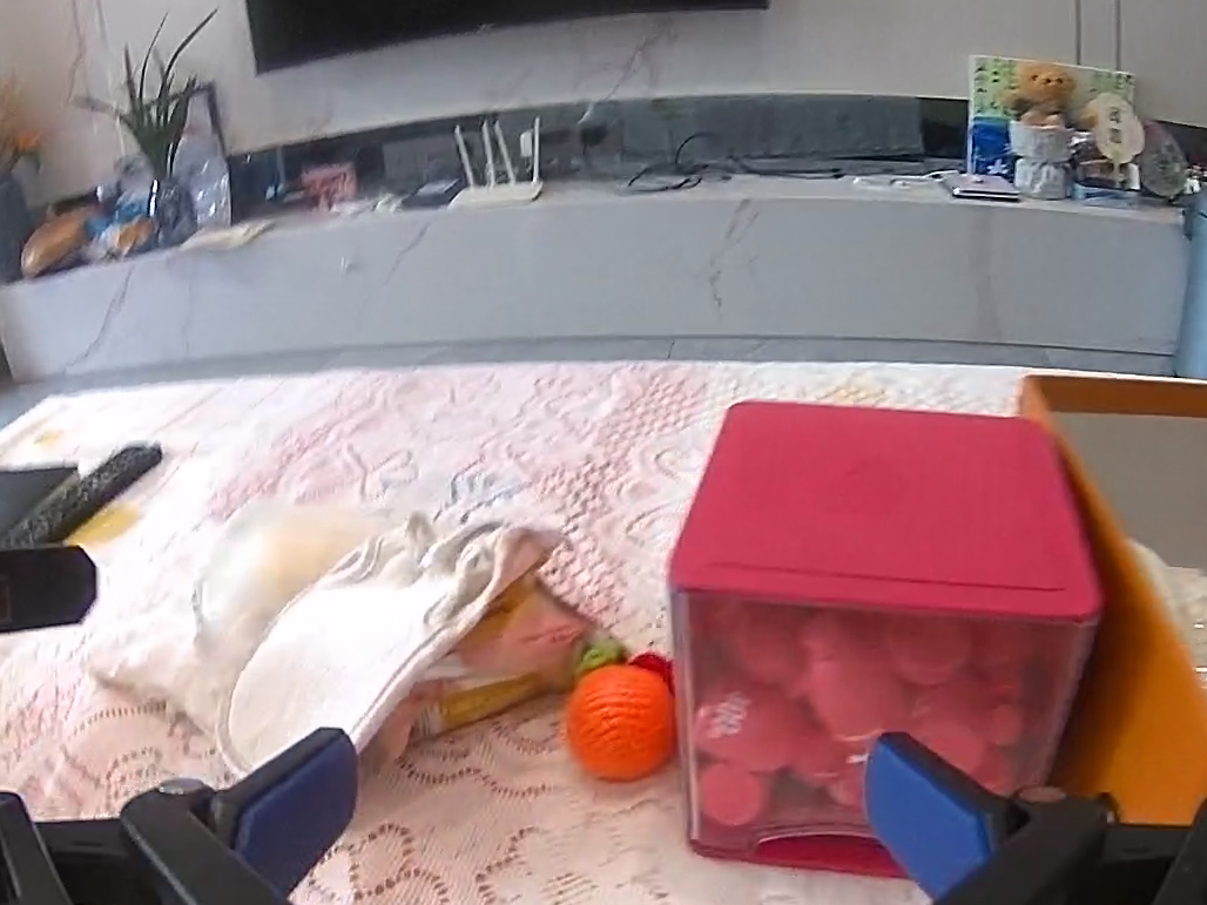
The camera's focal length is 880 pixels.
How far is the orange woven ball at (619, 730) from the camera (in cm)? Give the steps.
Real span ≈ 4.2 cm
Edge pixels: (619, 666), (619, 779)
Apparent span = 779 - 666 = 113 px
Depth = focal length · real span / apparent span = 880 · 4.2 / 113 = 32.7 cm
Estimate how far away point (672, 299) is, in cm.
176.4
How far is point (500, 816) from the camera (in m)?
0.308
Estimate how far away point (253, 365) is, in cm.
195.8
